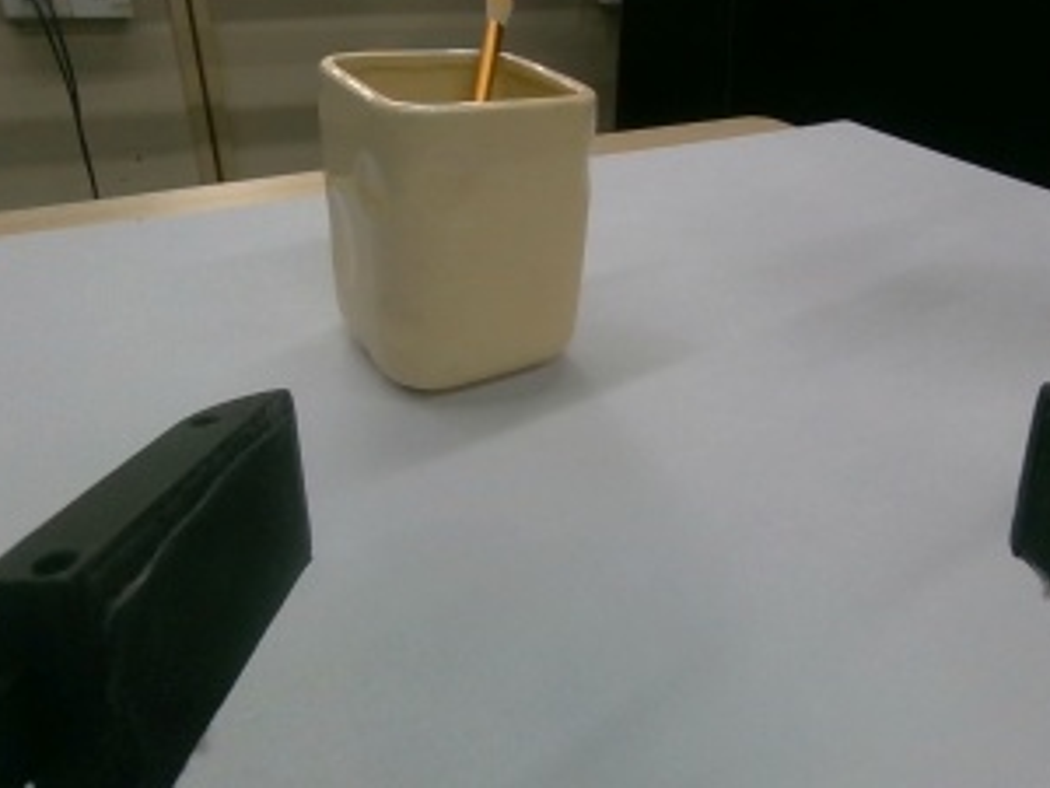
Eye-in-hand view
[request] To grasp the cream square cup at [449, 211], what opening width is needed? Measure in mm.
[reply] 94 mm.
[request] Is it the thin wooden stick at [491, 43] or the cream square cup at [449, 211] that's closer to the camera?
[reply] The cream square cup.
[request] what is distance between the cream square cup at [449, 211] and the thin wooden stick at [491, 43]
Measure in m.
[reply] 0.096 m.
